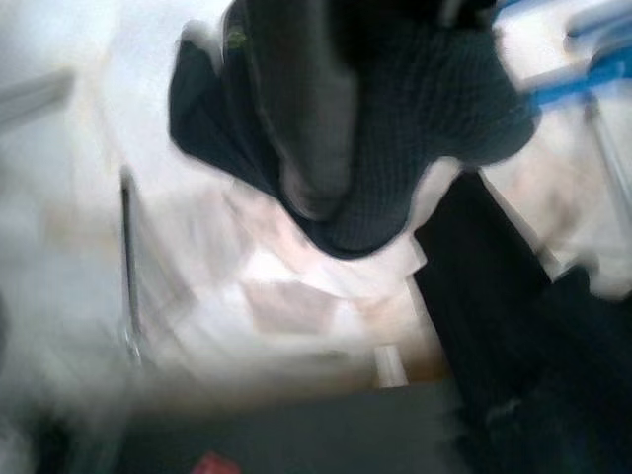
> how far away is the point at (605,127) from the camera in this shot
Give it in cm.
97.3 centimetres.
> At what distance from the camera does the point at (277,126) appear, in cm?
10.1 centimetres.
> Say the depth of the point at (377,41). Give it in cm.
8.4 centimetres.
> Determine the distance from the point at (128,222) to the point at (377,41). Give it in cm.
99.2 centimetres.
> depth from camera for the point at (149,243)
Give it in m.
1.009 metres.
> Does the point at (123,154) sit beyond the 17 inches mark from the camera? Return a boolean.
True
